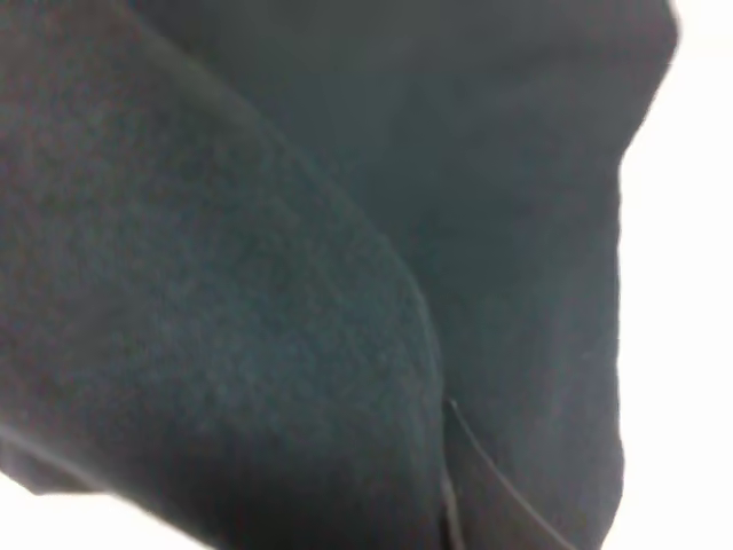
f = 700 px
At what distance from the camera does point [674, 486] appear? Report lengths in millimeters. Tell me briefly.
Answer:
Its depth is about 427 millimeters.
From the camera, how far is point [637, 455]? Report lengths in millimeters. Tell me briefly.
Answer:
It's about 402 millimeters away.
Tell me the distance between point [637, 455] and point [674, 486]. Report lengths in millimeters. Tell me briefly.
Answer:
It's about 47 millimeters.
